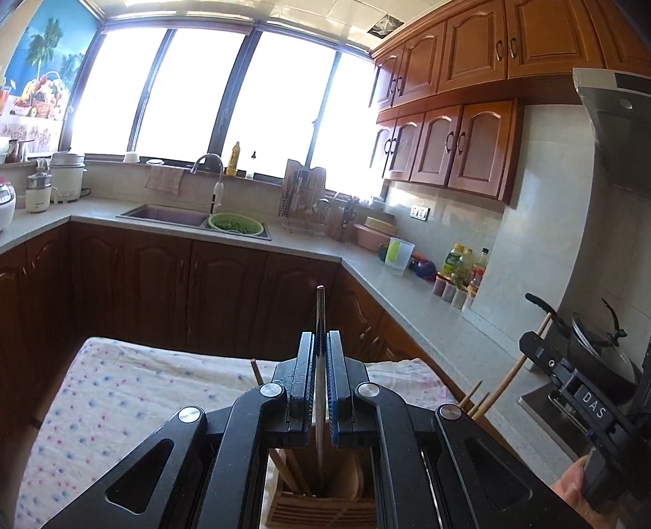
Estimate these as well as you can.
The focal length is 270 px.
Which one is closer up, the point at (266, 358) or the point at (269, 181)? Tell me briefly. Answer: The point at (266, 358), I think.
Measure the point at (466, 324) to the point at (284, 43), straight line. Tell me briefly. Answer: Approximately 2.11m.
Which is the more distant of the point at (349, 429) and the point at (284, 43)? Tell me briefly. Answer: It's the point at (284, 43).
i need the depth for the point at (162, 217)
Tell me briefly. Answer: Approximately 1.35m.
Who's closer to the camera, the point at (158, 112) or the point at (466, 324)? Tell me briefly. Answer: Going with the point at (466, 324).
distance the point at (266, 358) and the point at (158, 112)
Tell me briefly. Answer: It's about 1.81m.
